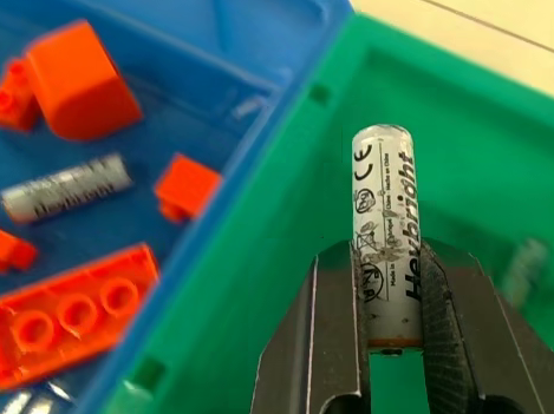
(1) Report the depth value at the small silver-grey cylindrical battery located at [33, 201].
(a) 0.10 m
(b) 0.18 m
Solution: b
